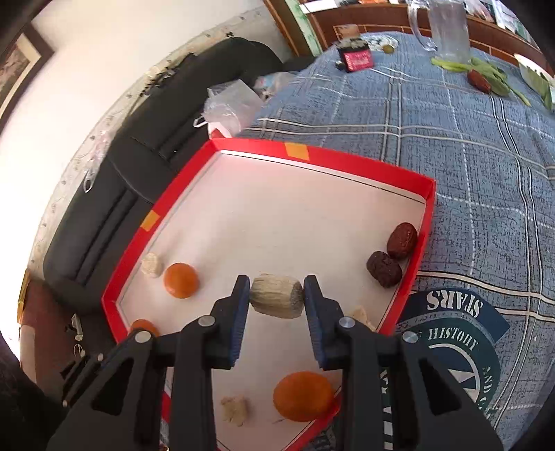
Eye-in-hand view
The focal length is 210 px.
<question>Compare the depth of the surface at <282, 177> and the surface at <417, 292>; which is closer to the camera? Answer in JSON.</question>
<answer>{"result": "surface at <417, 292>"}</answer>
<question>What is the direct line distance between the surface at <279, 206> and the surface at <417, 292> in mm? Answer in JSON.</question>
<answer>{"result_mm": 127}</answer>
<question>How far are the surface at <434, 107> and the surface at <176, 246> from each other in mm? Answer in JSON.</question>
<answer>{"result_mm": 334}</answer>
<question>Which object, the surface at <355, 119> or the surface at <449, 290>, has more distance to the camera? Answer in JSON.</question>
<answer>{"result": "surface at <355, 119>"}</answer>
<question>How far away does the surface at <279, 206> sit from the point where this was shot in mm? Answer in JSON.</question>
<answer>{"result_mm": 182}</answer>
